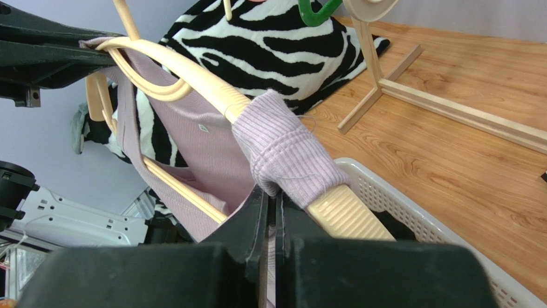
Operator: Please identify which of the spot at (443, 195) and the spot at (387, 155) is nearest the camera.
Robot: spot at (443, 195)
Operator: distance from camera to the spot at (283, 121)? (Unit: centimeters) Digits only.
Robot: 11.1
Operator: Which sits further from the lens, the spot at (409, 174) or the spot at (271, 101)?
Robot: spot at (409, 174)
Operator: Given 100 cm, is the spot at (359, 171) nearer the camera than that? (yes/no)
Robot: Yes.
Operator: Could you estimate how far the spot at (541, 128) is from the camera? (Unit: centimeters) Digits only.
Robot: 49.3
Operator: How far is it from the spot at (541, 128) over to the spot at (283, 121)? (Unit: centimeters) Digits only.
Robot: 58.2
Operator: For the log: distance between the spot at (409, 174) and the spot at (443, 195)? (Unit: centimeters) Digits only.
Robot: 6.7
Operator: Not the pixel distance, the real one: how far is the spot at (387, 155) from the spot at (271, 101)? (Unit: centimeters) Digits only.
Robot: 53.1
